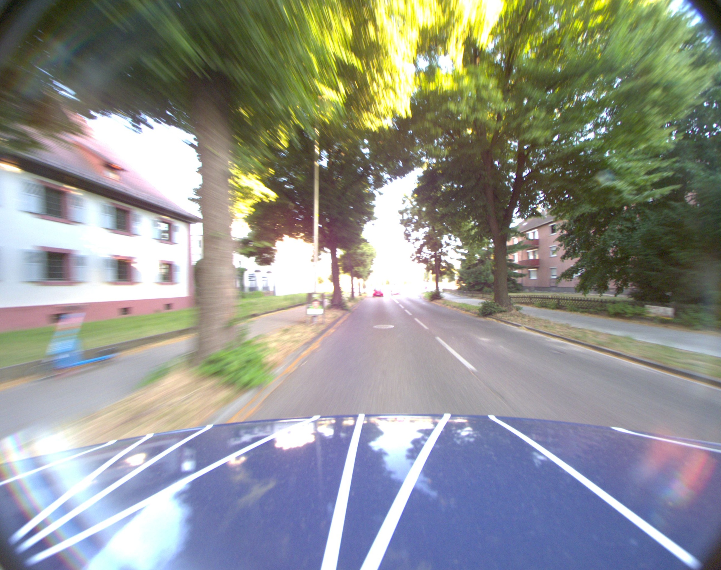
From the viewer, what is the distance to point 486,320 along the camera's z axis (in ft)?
38.8

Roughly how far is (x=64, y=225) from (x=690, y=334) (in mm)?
24920

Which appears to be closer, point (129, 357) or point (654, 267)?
point (129, 357)

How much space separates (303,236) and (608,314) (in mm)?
15422

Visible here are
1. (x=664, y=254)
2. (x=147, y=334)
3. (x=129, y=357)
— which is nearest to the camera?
(x=129, y=357)

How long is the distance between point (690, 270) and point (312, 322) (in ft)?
44.0

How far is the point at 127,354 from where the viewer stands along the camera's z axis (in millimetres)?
6091

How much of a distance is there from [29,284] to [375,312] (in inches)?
626

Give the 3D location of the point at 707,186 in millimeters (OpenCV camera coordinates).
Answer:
(11883, -3463, 8715)

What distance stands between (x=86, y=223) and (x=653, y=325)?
25.2m

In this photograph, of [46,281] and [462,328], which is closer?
[462,328]

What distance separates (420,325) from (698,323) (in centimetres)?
812

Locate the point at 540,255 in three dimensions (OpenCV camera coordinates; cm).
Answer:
(2448, -449, 3470)

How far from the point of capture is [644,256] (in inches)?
396

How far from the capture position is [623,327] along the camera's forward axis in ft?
28.8

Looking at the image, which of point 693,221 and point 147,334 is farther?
point 693,221

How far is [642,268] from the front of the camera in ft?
35.4

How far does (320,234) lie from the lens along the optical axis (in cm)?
1586

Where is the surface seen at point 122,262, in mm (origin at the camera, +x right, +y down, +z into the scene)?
(-15240, -1582, 16094)

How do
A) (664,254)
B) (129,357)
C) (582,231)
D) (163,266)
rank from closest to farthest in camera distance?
(129,357)
(664,254)
(582,231)
(163,266)

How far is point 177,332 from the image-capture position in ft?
28.5

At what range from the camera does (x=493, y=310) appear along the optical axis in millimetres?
11853

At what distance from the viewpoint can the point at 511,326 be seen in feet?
32.2
